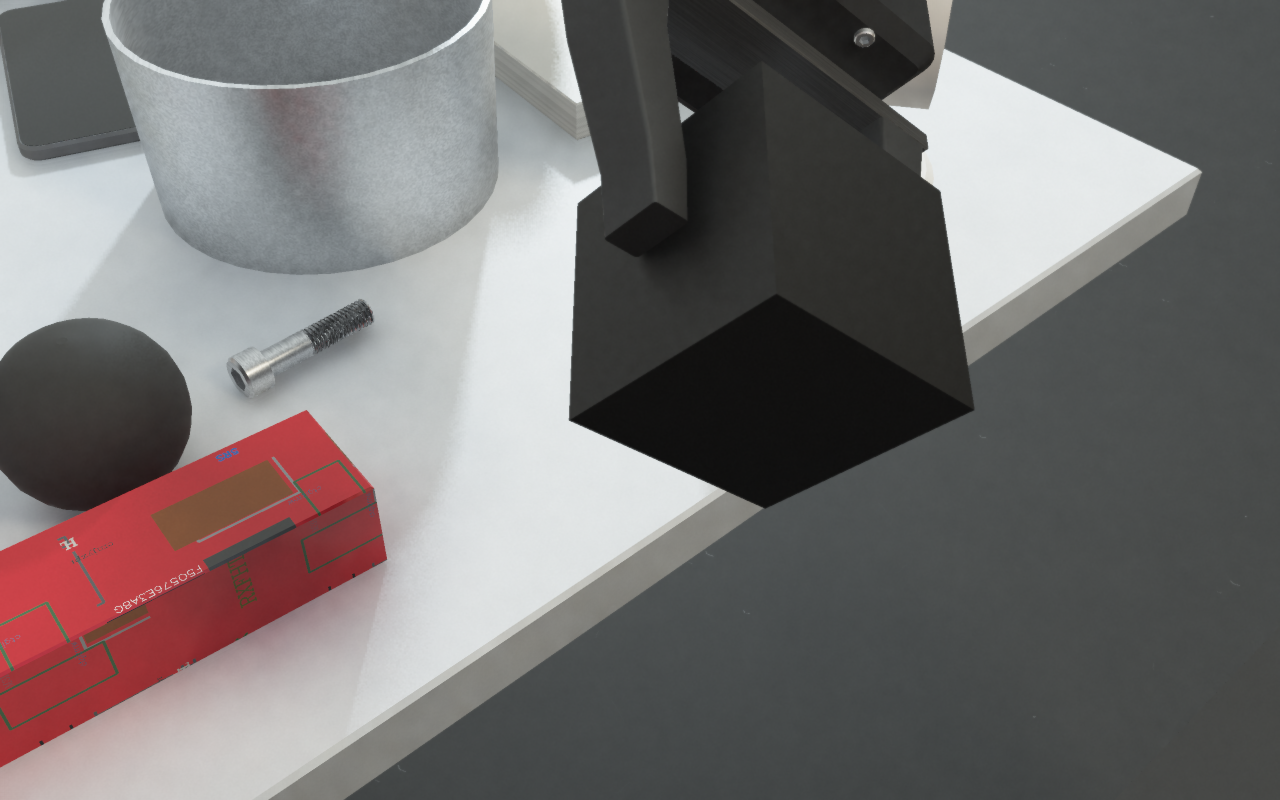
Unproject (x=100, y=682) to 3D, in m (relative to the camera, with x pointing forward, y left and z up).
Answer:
(0.407, 0.169, -0.089)

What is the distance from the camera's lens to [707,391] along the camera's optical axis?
25.3 cm

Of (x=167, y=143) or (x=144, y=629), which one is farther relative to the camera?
(x=167, y=143)

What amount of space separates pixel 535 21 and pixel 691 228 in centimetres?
50.1

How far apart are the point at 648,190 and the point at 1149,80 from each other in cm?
191.2

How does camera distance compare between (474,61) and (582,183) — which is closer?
(474,61)

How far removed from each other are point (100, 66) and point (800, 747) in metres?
0.758

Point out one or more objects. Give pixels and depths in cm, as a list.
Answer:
- phone [63,80]: 69.0 cm
- ball [90,412]: 43.4 cm

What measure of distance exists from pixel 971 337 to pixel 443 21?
1.004ft

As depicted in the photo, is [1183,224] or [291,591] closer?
[291,591]

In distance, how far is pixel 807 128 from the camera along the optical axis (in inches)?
10.15

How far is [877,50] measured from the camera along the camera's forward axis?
0.317 meters

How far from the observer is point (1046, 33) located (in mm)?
2052

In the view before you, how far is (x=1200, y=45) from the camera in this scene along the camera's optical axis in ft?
6.665

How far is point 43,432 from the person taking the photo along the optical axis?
1.417 feet

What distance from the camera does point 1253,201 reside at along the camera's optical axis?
1.718 meters

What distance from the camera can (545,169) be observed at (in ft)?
2.131

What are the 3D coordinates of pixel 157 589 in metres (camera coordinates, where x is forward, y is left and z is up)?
(0.404, 0.150, -0.059)
